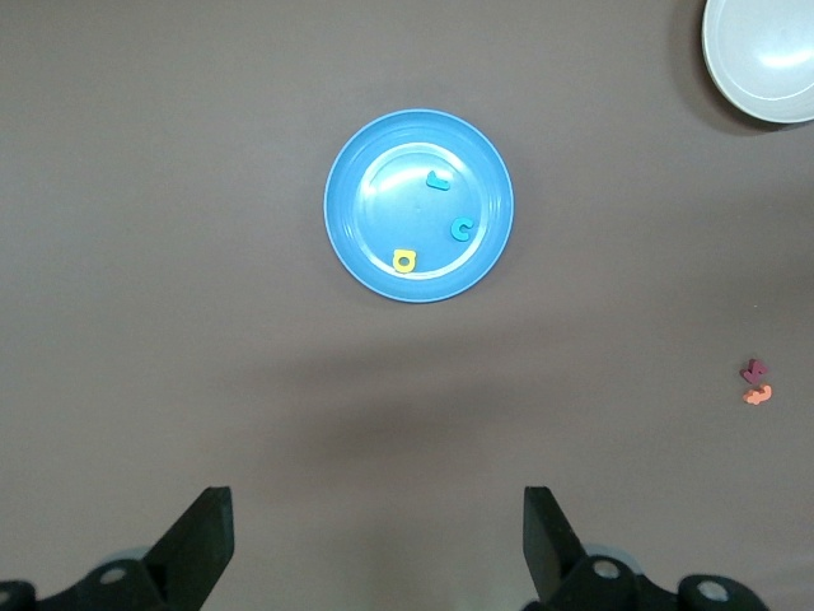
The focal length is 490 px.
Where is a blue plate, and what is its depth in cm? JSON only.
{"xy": [420, 200], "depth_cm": 53.1}
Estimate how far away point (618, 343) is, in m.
0.57
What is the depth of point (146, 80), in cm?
50.4
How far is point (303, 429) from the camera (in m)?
0.57
